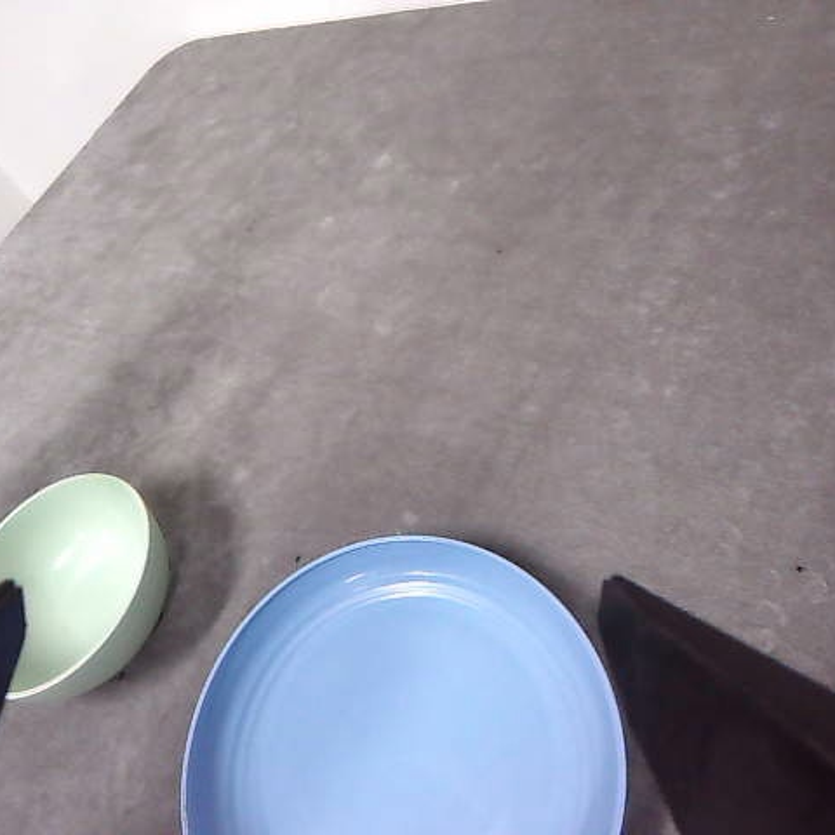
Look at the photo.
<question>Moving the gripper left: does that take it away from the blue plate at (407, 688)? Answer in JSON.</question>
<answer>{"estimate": true}</answer>
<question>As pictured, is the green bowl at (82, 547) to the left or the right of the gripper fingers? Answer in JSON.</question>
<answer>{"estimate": "left"}</answer>
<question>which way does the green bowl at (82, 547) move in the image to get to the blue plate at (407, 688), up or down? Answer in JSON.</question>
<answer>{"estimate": "down"}</answer>
